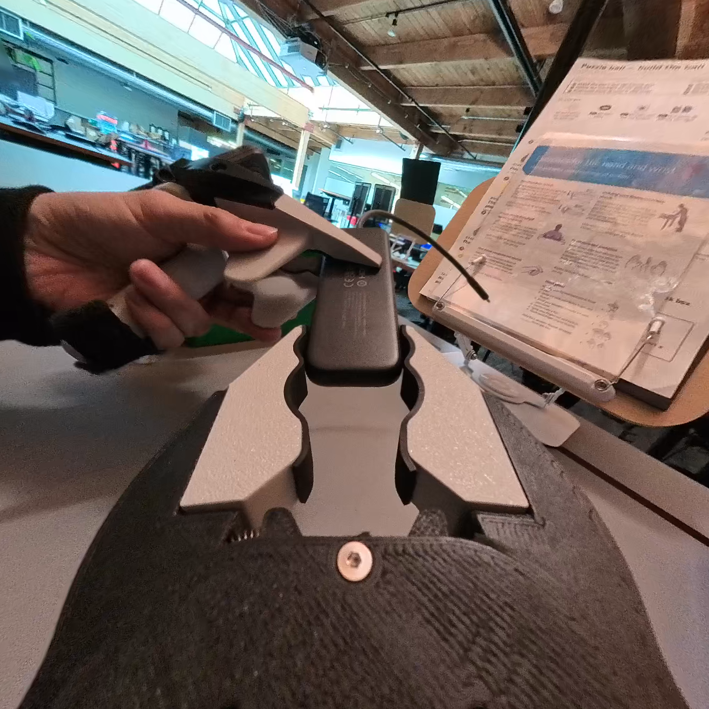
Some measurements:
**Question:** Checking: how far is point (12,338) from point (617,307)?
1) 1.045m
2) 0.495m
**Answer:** 2

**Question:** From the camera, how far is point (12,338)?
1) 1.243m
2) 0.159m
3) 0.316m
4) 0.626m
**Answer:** 2

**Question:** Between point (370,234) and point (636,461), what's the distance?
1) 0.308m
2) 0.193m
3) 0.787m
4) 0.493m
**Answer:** 4

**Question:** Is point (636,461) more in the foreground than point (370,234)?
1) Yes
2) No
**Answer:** 2

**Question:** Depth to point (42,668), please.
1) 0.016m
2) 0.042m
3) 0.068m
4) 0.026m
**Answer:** 2

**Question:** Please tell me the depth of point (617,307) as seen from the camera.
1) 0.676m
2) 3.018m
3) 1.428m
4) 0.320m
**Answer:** 4

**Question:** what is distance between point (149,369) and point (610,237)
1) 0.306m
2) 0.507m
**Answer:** 2

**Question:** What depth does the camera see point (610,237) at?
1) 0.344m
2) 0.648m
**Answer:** 1

